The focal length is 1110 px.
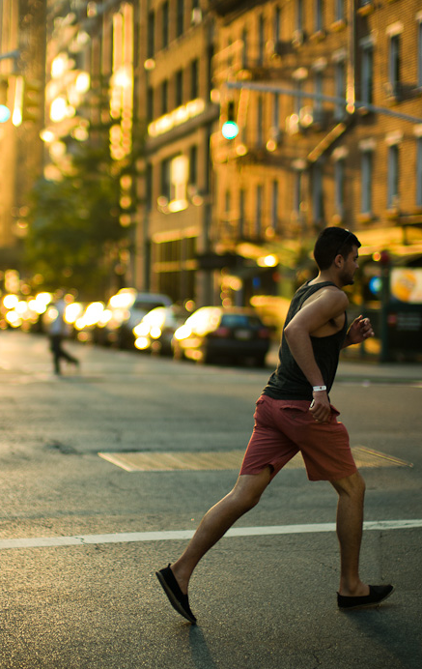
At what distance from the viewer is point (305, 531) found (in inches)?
282

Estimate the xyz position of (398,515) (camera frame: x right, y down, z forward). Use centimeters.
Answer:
(129, 125, 769)

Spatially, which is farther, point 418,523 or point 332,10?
point 332,10

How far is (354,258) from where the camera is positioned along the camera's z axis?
5371 millimetres

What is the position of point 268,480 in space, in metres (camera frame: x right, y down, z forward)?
(0.27, 0.69, 5.28)

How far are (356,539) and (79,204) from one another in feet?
181

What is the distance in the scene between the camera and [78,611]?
525 cm

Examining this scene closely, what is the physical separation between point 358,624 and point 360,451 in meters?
5.81

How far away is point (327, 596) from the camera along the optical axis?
558cm

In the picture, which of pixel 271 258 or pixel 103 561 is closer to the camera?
pixel 103 561

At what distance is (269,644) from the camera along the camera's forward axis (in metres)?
4.80

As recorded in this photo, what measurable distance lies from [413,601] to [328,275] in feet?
5.47

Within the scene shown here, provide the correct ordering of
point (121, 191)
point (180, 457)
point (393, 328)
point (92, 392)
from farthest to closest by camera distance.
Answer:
point (121, 191) → point (393, 328) → point (92, 392) → point (180, 457)

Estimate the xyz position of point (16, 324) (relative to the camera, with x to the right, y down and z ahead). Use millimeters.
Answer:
(-11479, -601, 65254)

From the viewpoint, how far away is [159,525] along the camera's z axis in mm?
7322

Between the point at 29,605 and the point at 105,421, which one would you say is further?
the point at 105,421

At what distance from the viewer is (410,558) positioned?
6435 mm

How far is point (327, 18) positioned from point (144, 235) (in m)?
26.2

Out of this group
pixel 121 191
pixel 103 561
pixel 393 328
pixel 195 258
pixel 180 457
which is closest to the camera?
pixel 103 561

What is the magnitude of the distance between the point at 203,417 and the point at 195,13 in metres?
42.3

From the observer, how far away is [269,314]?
42219 millimetres

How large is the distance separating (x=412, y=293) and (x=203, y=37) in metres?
26.6

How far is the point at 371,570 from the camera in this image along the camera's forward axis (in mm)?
6119
